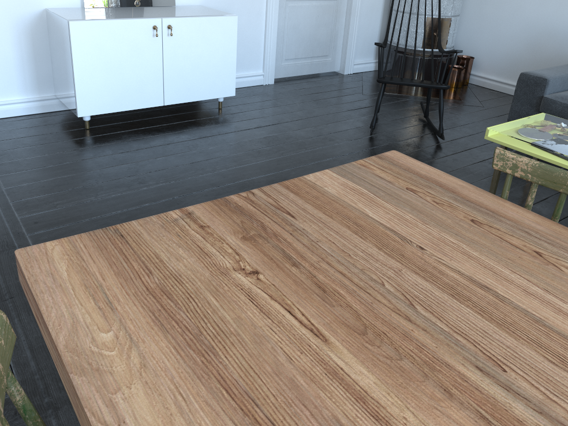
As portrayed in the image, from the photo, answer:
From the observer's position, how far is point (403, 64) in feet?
12.9

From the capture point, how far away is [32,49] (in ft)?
11.1

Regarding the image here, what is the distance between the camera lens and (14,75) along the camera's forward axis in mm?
3404

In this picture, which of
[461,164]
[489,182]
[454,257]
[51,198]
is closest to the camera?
[454,257]

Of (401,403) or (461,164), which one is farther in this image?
(461,164)

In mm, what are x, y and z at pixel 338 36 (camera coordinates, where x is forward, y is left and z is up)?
(5081, -564, 1819)

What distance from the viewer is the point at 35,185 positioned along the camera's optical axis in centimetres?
265

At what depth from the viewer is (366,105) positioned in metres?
4.31

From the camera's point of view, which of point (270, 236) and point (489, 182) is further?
point (489, 182)

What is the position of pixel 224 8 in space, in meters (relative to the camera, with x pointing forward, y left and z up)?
(4.12, 0.50, 1.71)

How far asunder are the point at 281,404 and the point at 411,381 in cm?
19

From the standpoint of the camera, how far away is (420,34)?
492 cm

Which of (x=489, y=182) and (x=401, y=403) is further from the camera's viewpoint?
(x=489, y=182)

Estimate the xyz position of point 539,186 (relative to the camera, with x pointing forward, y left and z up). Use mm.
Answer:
(3076, -1538, 163)

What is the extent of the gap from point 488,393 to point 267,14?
4.18 m

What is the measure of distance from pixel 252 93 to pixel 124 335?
3.86m

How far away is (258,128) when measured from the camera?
143 inches

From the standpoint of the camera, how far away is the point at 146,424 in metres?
0.64

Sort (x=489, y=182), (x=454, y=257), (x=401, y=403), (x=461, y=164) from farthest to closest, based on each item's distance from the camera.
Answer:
(x=461, y=164), (x=489, y=182), (x=454, y=257), (x=401, y=403)

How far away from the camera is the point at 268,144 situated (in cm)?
338

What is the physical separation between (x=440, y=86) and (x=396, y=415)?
126 inches

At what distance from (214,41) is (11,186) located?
172 cm

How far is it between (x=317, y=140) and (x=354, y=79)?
1.87 meters
